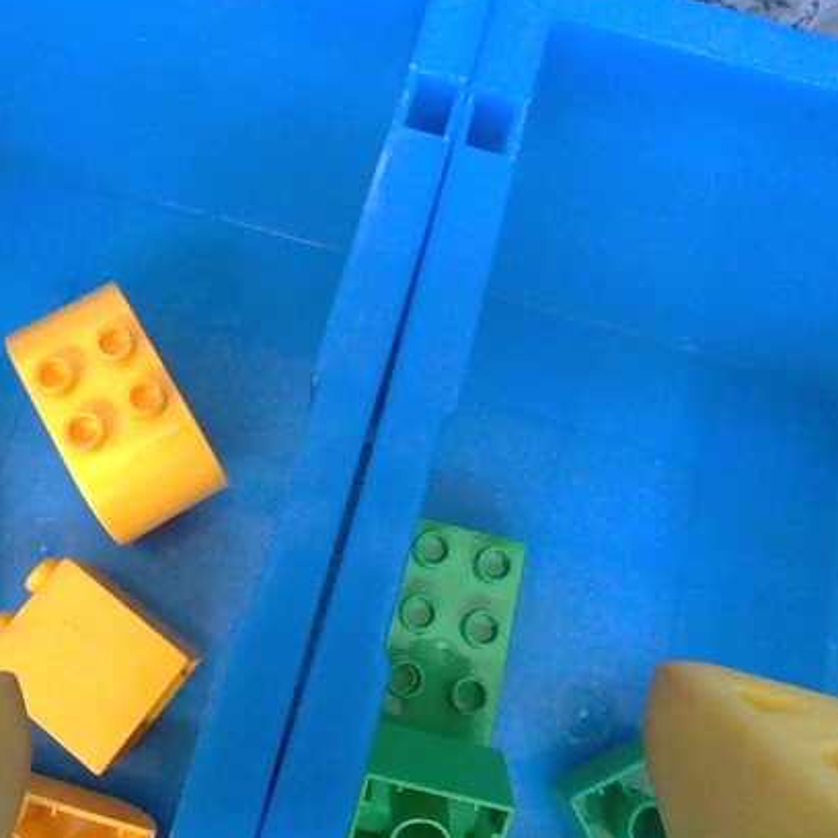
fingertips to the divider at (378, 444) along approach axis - 0.04 m
